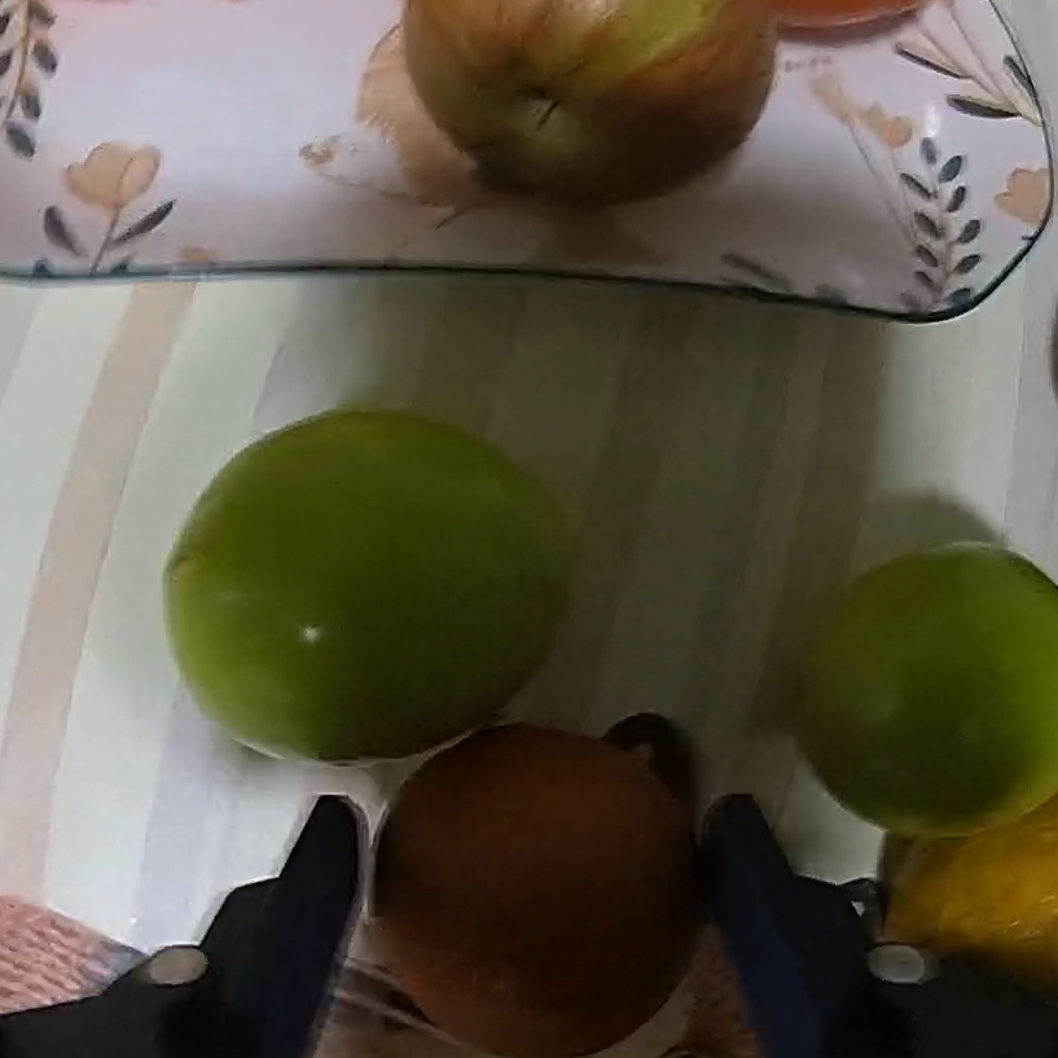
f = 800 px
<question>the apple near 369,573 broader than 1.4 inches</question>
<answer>Yes.</answer>
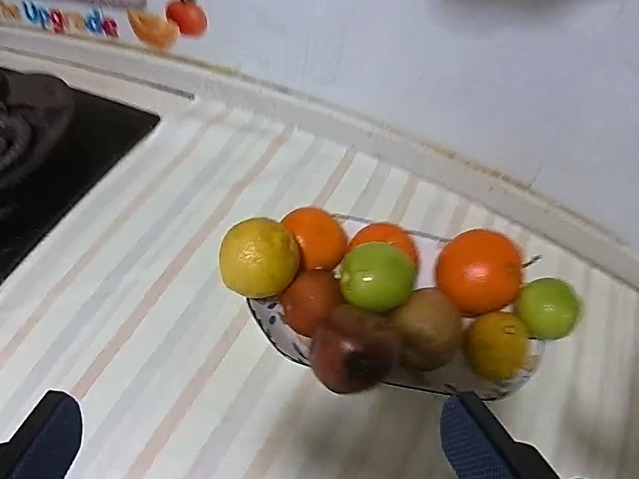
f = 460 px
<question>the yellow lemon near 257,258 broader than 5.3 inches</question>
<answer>No.</answer>
